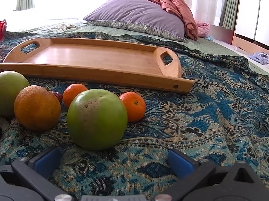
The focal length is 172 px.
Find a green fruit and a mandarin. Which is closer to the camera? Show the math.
Green fruit: at (97, 119), depth ≈ 13.6 cm
Mandarin: at (133, 106), depth ≈ 18.9 cm
Comparison: 13.6 < 18.9
Answer: green fruit
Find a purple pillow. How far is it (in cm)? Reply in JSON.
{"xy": [136, 18], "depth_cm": 92.1}
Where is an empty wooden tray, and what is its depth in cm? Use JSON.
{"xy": [93, 59], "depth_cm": 36.2}
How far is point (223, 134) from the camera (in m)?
0.160
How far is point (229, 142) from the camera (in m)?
0.167
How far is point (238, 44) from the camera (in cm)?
124.6
